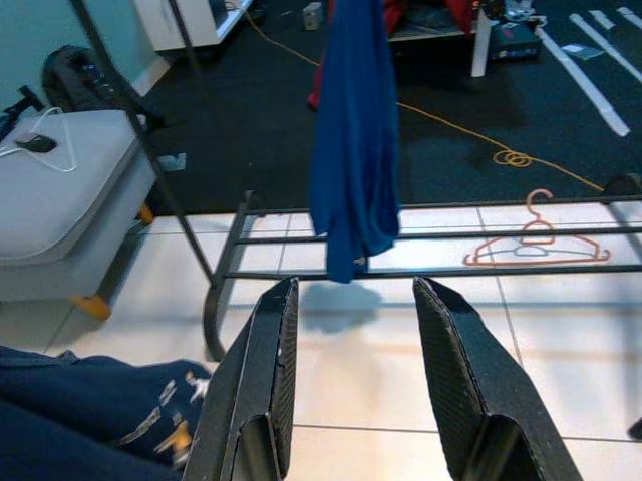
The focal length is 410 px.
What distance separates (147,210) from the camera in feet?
4.182

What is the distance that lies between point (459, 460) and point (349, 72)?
1.712ft

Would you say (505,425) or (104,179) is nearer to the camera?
(505,425)

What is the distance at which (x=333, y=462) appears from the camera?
738 mm

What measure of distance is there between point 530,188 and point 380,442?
0.842 meters

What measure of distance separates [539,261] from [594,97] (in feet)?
2.763

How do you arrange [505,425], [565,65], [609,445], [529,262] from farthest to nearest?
[565,65] → [529,262] → [609,445] → [505,425]

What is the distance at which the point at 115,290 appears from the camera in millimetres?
1097

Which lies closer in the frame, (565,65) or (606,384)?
(606,384)

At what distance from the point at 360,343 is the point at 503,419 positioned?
2.827 feet

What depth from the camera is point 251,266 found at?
1.109m

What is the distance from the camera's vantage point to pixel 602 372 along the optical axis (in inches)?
31.60

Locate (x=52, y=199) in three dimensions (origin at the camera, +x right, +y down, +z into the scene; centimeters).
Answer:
(-55.3, -7.2, 83.3)

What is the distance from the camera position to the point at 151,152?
675 mm

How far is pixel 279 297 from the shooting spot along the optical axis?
0.097 metres

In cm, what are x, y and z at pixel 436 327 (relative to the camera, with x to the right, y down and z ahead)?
(2.6, 2.0, 9.0)

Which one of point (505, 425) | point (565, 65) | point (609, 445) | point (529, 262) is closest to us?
point (505, 425)

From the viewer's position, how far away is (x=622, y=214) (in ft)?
3.522

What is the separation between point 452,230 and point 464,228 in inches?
1.31

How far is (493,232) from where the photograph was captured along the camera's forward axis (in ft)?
2.983

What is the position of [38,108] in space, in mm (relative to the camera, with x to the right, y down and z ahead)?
(-791, -353, 1134)

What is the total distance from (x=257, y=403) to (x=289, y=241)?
36.41 inches

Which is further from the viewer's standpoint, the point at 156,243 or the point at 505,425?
the point at 156,243
